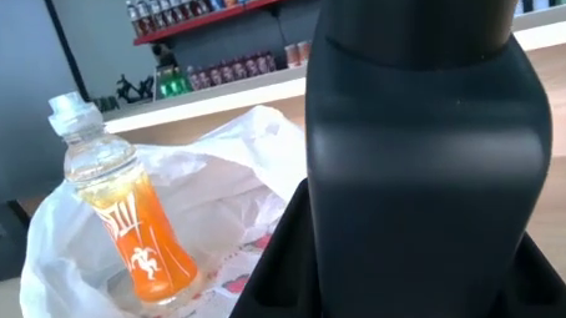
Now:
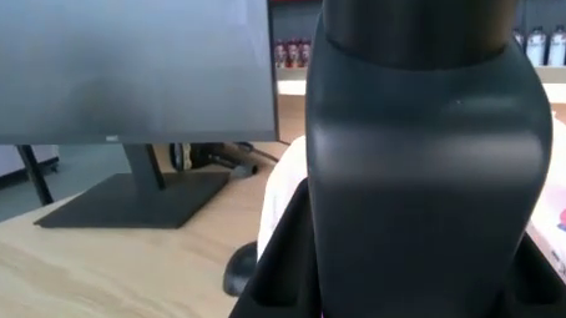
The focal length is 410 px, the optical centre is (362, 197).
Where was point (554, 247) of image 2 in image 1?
hidden
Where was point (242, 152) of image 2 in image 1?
hidden
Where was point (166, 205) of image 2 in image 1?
hidden
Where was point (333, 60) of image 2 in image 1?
on the gripper
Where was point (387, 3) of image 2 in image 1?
on the gripper
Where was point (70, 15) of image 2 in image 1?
out of view
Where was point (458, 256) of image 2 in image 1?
on the gripper
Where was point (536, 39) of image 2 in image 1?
hidden
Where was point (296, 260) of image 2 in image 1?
on the gripper
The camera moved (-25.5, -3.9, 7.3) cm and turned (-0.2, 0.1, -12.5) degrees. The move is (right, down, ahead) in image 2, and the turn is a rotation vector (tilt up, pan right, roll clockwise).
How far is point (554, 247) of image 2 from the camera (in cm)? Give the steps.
Same point in image 1: hidden, so can't triangulate
Depth by eye ≈ 38.9 cm
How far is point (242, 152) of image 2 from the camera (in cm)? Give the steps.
Same point in image 1: hidden, so can't triangulate
Depth by eye ≈ 75.0 cm
